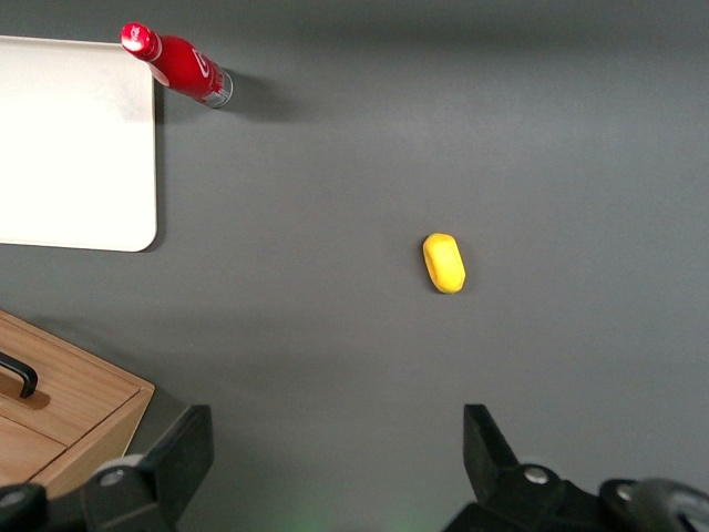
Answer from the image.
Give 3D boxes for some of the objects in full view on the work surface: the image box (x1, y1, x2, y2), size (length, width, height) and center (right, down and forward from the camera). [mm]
- red bottle: [121, 22, 233, 108], [47, 46, 183], [-178, -210, 468] mm
- yellow soap bar: [423, 233, 465, 294], [79, 44, 47], [117, -5, 566] mm

